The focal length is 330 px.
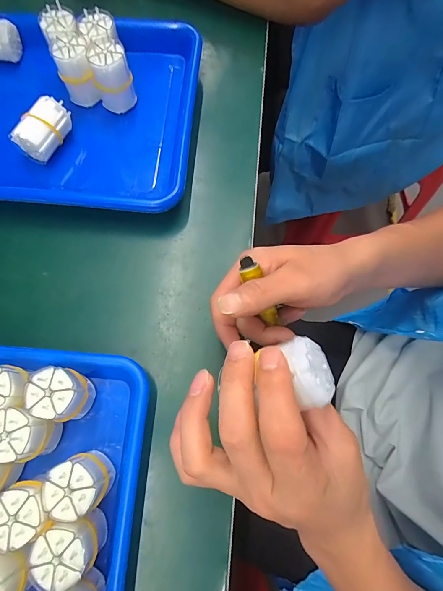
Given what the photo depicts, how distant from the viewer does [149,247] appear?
0.35 metres

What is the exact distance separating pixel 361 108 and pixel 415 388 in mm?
457

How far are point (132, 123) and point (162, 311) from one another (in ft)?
0.76

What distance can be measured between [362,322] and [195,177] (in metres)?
0.30

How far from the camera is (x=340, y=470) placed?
191 mm

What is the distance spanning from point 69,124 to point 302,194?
0.56m

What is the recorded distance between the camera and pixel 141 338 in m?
0.32

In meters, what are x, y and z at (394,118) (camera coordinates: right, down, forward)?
(0.295, -0.302, 0.612)

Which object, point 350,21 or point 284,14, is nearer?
point 284,14

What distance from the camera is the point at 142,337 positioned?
32.3 cm

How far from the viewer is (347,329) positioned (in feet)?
1.50

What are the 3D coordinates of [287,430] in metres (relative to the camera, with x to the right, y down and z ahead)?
(0.031, 0.065, 0.156)

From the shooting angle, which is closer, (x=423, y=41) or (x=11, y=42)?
(x=11, y=42)

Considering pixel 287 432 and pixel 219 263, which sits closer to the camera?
pixel 287 432

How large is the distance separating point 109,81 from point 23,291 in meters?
0.23

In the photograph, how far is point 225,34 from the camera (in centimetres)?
46.2

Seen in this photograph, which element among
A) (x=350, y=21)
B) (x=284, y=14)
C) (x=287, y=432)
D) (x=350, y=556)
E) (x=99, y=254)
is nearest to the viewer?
(x=287, y=432)

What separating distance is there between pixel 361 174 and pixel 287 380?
706mm

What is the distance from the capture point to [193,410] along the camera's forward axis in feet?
0.61

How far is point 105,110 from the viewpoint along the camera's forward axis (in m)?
0.39

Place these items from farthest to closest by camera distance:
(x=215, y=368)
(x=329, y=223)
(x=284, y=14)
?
(x=329, y=223), (x=284, y=14), (x=215, y=368)

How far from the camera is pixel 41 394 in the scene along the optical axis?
24.0 centimetres

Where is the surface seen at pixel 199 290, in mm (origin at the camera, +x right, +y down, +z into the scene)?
(-23, -4, 336)
